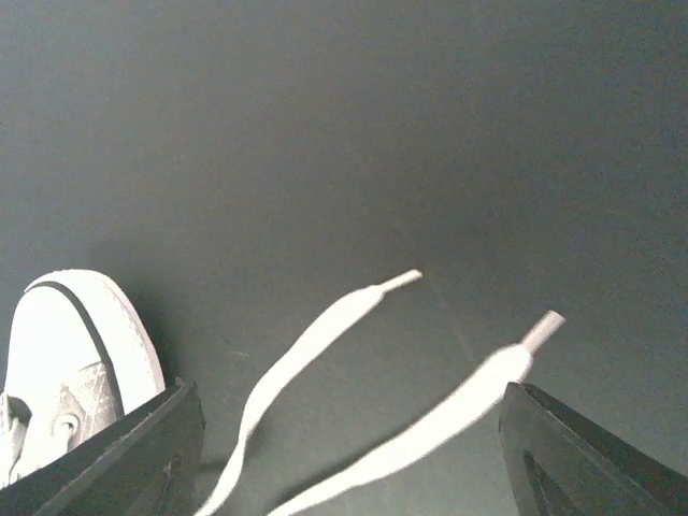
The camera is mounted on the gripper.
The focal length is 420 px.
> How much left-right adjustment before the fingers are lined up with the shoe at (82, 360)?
Left by 12.4 centimetres.
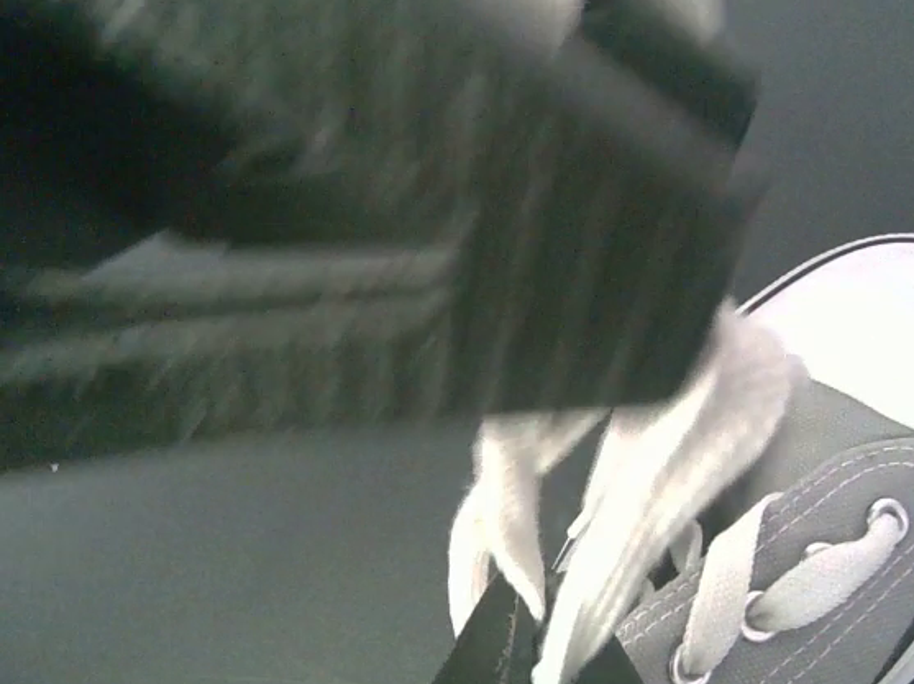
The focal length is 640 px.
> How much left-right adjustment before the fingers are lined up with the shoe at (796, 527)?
Right by 5.2 centimetres.
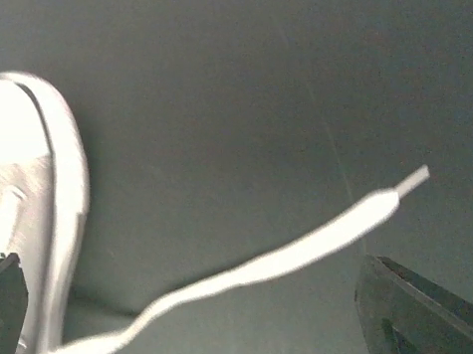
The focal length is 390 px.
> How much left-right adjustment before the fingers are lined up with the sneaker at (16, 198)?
Left by 9.2 centimetres.
